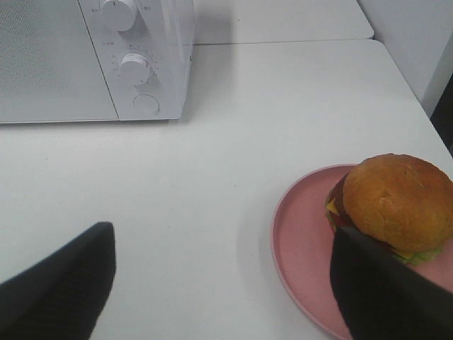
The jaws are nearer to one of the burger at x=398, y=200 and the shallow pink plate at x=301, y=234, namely the burger.
